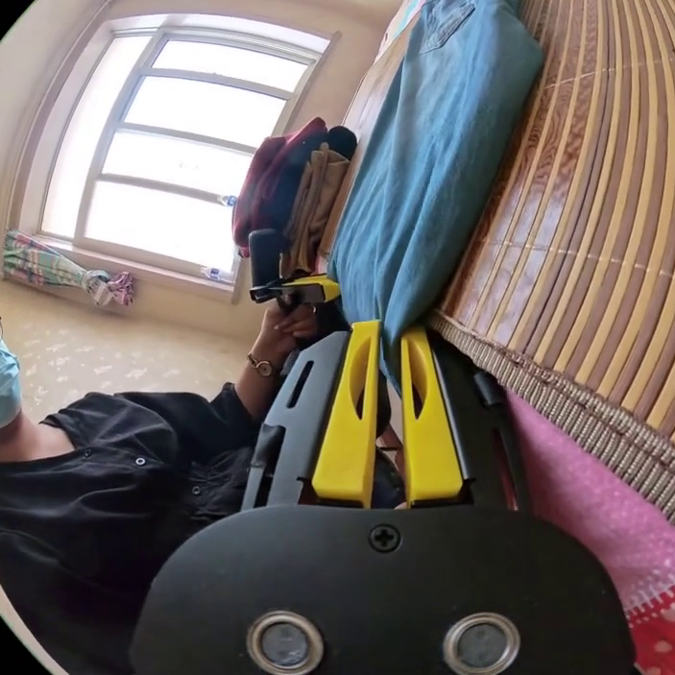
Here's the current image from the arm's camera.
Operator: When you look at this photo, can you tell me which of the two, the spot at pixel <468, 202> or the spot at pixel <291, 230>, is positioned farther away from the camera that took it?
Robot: the spot at pixel <291, 230>
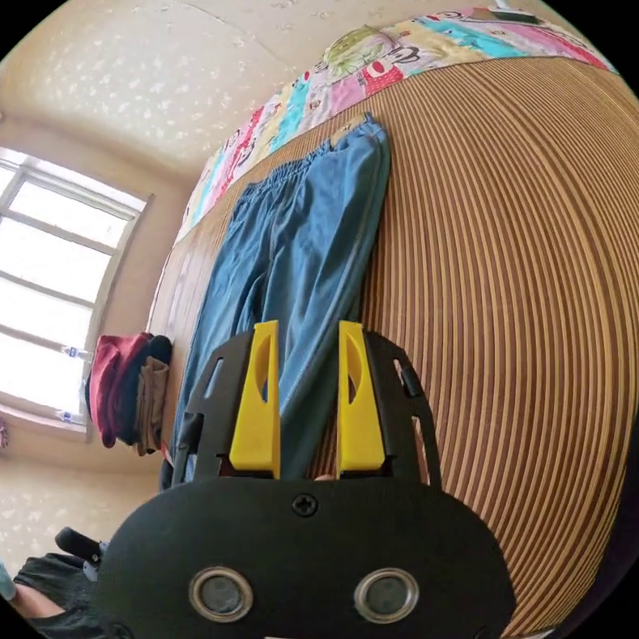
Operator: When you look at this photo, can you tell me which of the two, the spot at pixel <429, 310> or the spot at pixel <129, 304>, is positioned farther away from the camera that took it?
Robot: the spot at pixel <129, 304>
